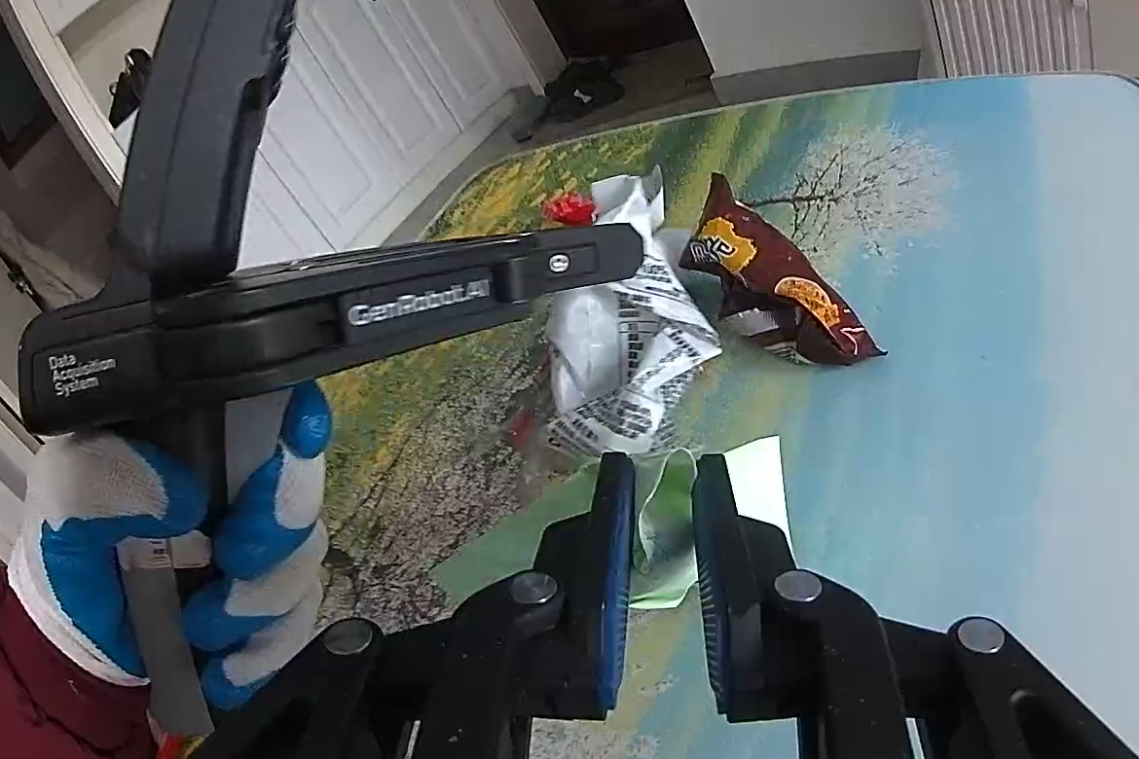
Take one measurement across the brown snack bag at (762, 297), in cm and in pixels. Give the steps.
Actual size ≈ 3.7 cm
Endpoints: (739, 320), (806, 257)
Apparent size = √((806 - 739)² + (320 - 257)²) = 92 px
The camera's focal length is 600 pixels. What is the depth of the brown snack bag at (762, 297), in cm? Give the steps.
Depth = focal length · actual size / apparent size = 600 · 3.7 / 92 = 24.1 cm
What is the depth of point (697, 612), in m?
0.180
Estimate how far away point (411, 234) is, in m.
1.927
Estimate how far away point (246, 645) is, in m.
0.116
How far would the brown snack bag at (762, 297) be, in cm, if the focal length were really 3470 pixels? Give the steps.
Depth = focal length · actual size / apparent size = 3470 · 3.7 / 92 = 139.6 cm
